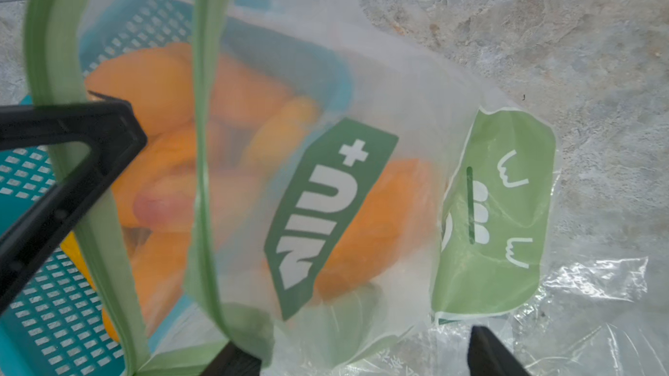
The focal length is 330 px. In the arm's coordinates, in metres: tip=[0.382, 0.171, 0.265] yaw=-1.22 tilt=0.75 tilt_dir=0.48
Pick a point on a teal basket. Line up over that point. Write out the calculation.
Teal basket: at (52, 347)
Spot straight below the gripper: (400, 283)
Gap right in the image ≈ -0.295 m
Gap up in the image ≈ -0.050 m
Image right, in the arm's axes = (cos(yaw), sin(yaw)) = (cos(-1.22), sin(-1.22)) = (0.344, -0.939)
Image up, in the arm's axes = (-sin(yaw), cos(yaw)) = (0.939, 0.344)
Move = gap right × image right + gap up × image up = -0.295 × (0.344, -0.939) + (-0.050) × (0.939, 0.344) = (-0.148, 0.260) m
Target = tip + move = (0.382, 0.171) + (-0.148, 0.260) = (0.234, 0.431) m
Distance to move = √((-0.148)² + 0.260²) = 0.299 m
Lined up to begin with (within 0.02 m)? 0.299 ≥ 0.02, so no
